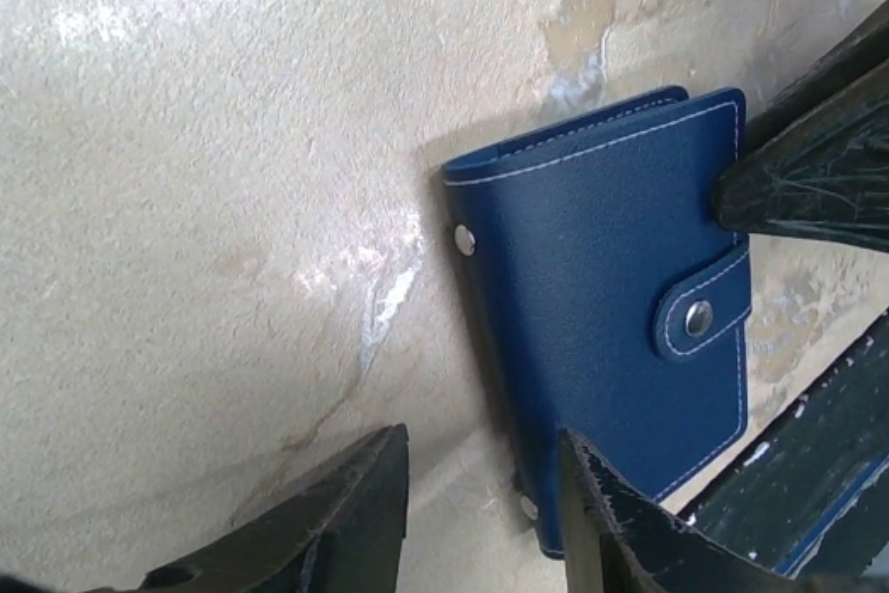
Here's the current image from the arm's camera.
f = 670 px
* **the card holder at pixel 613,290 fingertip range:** 4.7 cm.
